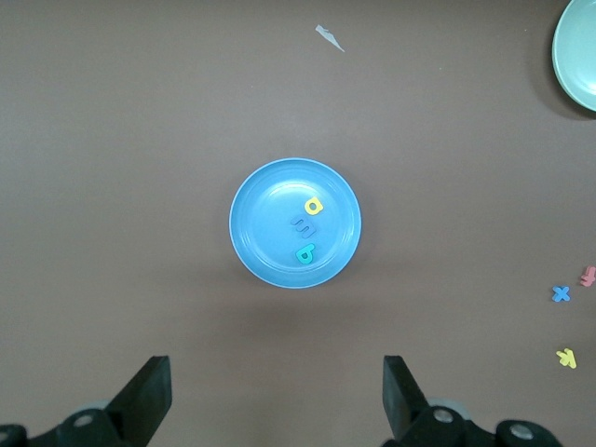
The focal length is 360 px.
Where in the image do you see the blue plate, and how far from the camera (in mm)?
(265, 224), 558 mm

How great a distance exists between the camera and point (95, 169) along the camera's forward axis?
1.816ft

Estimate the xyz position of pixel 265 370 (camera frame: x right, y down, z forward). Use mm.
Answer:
(-58, 235, 592)

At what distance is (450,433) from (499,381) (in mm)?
614

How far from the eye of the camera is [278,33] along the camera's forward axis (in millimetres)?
534

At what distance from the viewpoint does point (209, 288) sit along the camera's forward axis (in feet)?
1.890

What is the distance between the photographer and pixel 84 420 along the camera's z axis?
10.3 cm

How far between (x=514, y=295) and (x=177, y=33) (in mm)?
666

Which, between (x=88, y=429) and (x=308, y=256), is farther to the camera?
(x=308, y=256)

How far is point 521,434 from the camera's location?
0.094 meters

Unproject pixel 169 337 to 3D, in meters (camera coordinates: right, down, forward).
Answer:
(-0.214, 0.179, 0.585)

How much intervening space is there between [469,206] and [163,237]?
48.4cm

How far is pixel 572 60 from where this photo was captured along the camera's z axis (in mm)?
531

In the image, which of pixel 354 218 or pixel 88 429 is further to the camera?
pixel 354 218

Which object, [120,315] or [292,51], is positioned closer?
[292,51]

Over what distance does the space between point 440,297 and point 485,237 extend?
12.0 centimetres

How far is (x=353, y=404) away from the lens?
600mm

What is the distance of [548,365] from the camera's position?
0.595 meters
